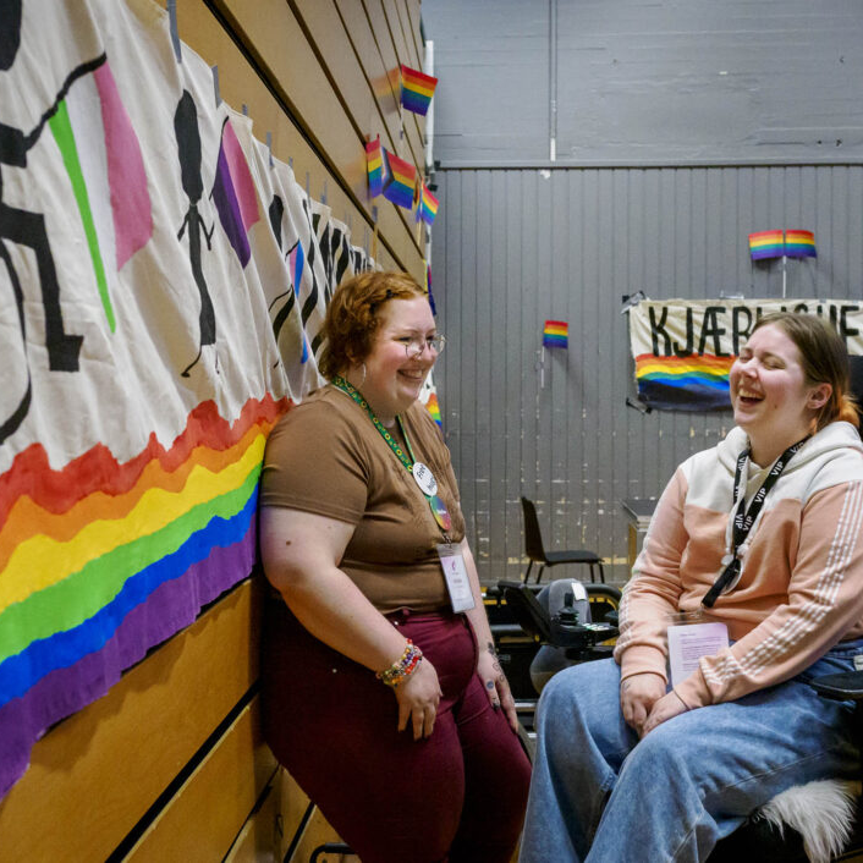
Is the white name badge at (455, 576) less than 14 feet away from where the picture was taken? Yes or no?

Yes.

Could you check if the surface at (379, 291) is closer to the camera than 3.1 feet? Yes or no?

No.

Could you tell me how far apart the green lanyard at (397, 451) and the lanyard with vip text at (746, 517) really are? A rough figure will do. Use a full sentence.

A straight line from the green lanyard at (397, 451) to the lanyard with vip text at (746, 517) would be 2 feet long.

I want to know how far the green lanyard at (397, 451) is from the camera. A rough figure will do. Use a full sentence.

In camera coordinates, the green lanyard at (397, 451) has a depth of 6 feet.

distance from the white name badge at (455, 576) to the surface at (581, 704)? A rough figure will do. Use a full sentence.

The white name badge at (455, 576) and the surface at (581, 704) sit about 1 foot from each other.

